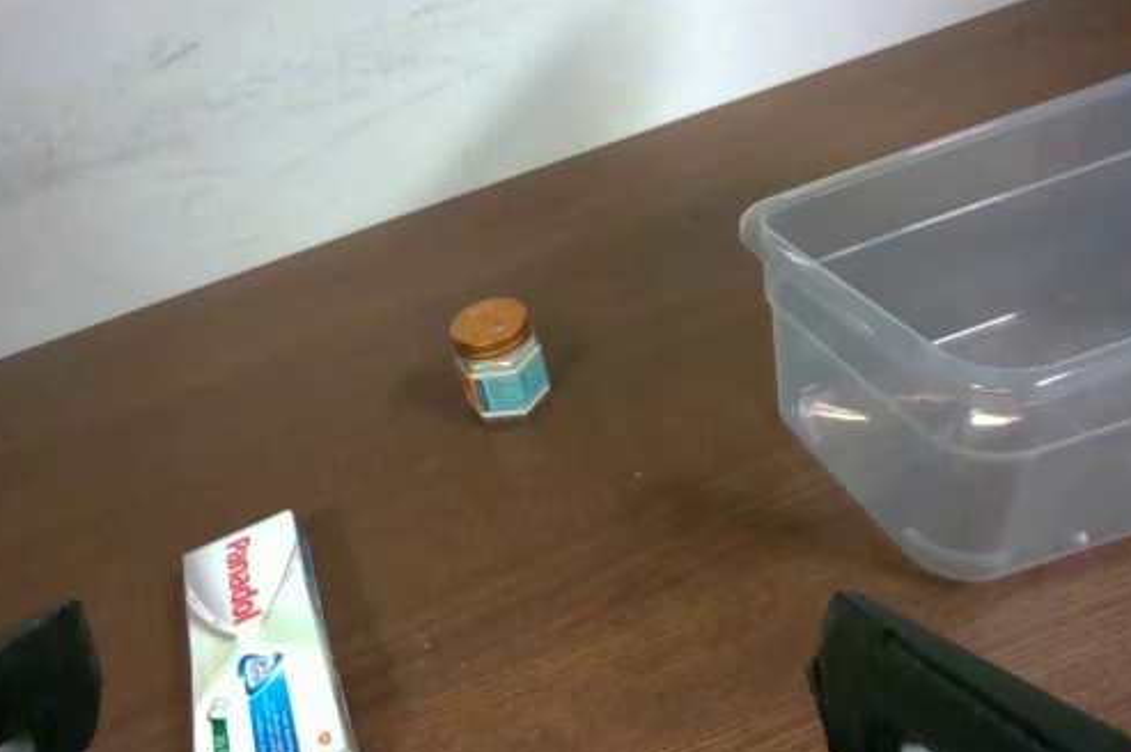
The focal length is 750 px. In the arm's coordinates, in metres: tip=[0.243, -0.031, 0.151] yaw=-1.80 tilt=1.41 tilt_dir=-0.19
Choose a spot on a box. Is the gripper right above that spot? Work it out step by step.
Box: pixel (978, 264)
Going straight down, the gripper lands: below the picture
Gap right in the picture ≈ 0.204 m
Gap up in the picture ≈ 0.235 m
Picture right, in the arm's axes = (cos(yaw), sin(yaw)) = (cos(-1.80), sin(-1.80)) = (-0.227, -0.974)
Picture up, in the arm's axes = (-sin(yaw), cos(yaw)) = (0.974, -0.227)
Move = gap right * picture right + gap up * picture up = 0.204 * (-0.227, -0.974) + 0.235 * (0.974, -0.227) = (0.183, -0.252) m
New position = tip + move = (0.243, -0.031) + (0.183, -0.252) = (0.426, -0.283) m
Distance to move = sqrt(0.183^2 + (-0.252)^2) = 0.311 m
Lined up (within 0.02 m)? 0.311 >= 0.02, so no
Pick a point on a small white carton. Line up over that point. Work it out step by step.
Small white carton: pixel (269, 716)
Going straight down, the gripper lands: below the picture
Gap right in the picture ≈ -0.100 m
Gap up in the picture ≈ 0.077 m
Picture right, in the arm's axes = (cos(yaw), sin(yaw)) = (cos(-1.80), sin(-1.80)) = (-0.227, -0.974)
Picture up, in the arm's axes = (-sin(yaw), cos(yaw)) = (0.974, -0.227)
Move = gap right * picture right + gap up * picture up = -0.100 * (-0.227, -0.974) + 0.077 * (0.974, -0.227) = (0.098, 0.080) m
New position = tip + move = (0.243, -0.031) + (0.098, 0.080) = (0.341, 0.049) m
Distance to move = sqrt(0.098^2 + 0.080^2) = 0.127 m
Already lined up (within 0.02 m)? 0.127 >= 0.02, so no
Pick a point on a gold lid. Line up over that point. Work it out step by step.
Gold lid: pixel (489, 326)
Going straight down, the gripper lands: below the picture
Gap right in the picture ≈ -0.015 m
Gap up in the picture ≈ 0.255 m
Picture right, in the arm's axes = (cos(yaw), sin(yaw)) = (cos(-1.80), sin(-1.80)) = (-0.227, -0.974)
Picture up, in the arm's axes = (-sin(yaw), cos(yaw)) = (0.974, -0.227)
Move = gap right * picture right + gap up * picture up = -0.015 * (-0.227, -0.974) + 0.255 * (0.974, -0.227) = (0.252, -0.043) m
New position = tip + move = (0.243, -0.031) + (0.252, -0.043) = (0.495, -0.074) m
Distance to move = sqrt(0.252^2 + (-0.043)^2) = 0.256 m
Already lined up (within 0.02 m)? 0.256 >= 0.02, so no
